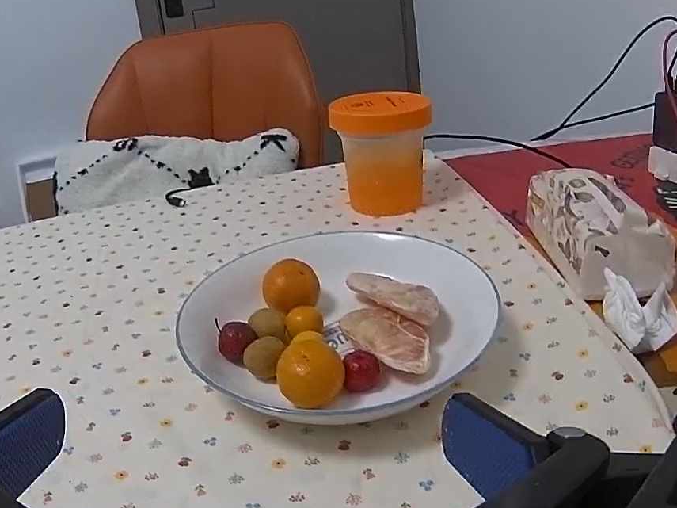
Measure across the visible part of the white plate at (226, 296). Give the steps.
Real size ≈ 19.6 cm
Edges: (179, 348), (501, 308)
Apparent size = √((501 - 179)² + (348 - 308)²) = 324 px
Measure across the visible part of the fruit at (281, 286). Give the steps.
Real size ≈ 3.9 cm
Edges: (262, 291), (316, 277)
Apparent size = √((316 - 262)² + (291 - 277)²) = 56 px
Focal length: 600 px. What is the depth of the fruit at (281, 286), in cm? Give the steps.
Depth = focal length × real size / apparent size = 600 × 3.9 / 56 = 41.8 cm
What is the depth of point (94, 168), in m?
1.040
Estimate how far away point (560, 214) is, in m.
0.415
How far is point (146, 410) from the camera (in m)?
0.361
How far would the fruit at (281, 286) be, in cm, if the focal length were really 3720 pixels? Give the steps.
Depth = focal length × real size / apparent size = 3720 × 3.9 / 56 = 259.1 cm
